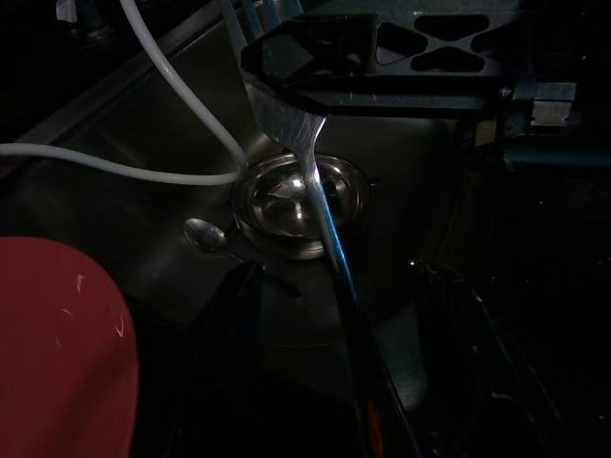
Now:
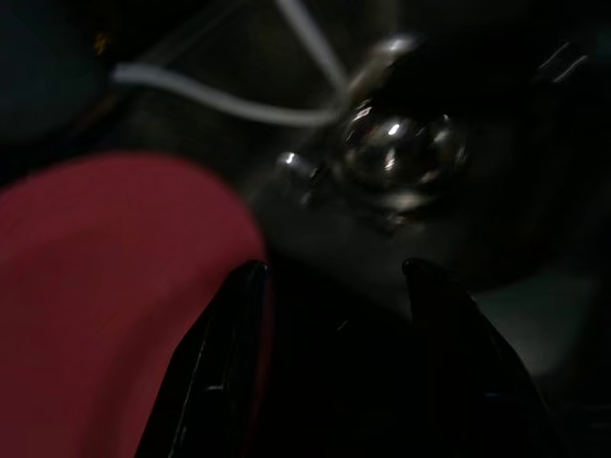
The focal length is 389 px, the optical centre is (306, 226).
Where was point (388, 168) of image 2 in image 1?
[296, 221]
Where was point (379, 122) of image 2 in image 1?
[285, 175]
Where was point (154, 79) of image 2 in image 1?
[42, 155]
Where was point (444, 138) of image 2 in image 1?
[343, 185]
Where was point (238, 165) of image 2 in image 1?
[145, 231]
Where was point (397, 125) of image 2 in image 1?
[299, 178]
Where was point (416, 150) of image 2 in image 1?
hidden
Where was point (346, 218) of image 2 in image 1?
hidden
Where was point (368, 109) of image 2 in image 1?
[272, 165]
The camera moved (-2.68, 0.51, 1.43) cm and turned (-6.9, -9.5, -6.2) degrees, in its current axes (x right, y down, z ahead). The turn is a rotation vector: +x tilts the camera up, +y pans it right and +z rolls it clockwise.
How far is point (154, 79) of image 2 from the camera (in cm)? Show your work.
Match in image 1: (42, 155)
Lens distortion: small
Without the rotation = (42, 155) rotated by (6.9, 9.5, 6.2) degrees = (131, 91)
Shift in x = 131 - 154 = -23 px
Pixels from centre = 131 - 306 = -175 px
Depth = (focal length × move right - pixels from centre × move ahead) / shift = (389 × (-2.68) - (-175) × 1.43) / (-23) = (-1042.52 - (-250.25)) / (-23) = -792.27 / (-23) = 34.4 cm
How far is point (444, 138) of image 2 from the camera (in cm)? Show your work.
Match in image 1: (343, 185)
Lens distortion: small
Without the rotation = (343, 185) rotated by (6.9, 9.5, 6.2) degrees = (418, 143)
Shift in x = 418 - 444 = -26 px
Pixels from centre = 418 - 306 = 112 px
Depth = (focal length × move right - pixels from centre × move ahead) / shift = (389 × (-2.68) - 112 × 1.43) / (-26) = (-1042.52 - 160.16) / (-26) = -1202.68 / (-26) = 46.3 cm
